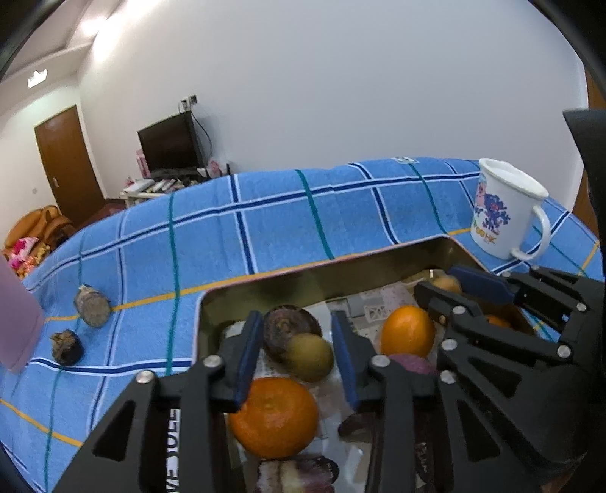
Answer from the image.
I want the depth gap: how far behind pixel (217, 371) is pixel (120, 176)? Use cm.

Behind pixel (217, 371), at a greater camera distance, sits pixel (120, 176), by 228.9 centimetres.

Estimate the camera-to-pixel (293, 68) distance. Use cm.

From where the picture was taken, pixel (293, 68) is about 91.6 centimetres away.

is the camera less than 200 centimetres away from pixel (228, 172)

Yep.

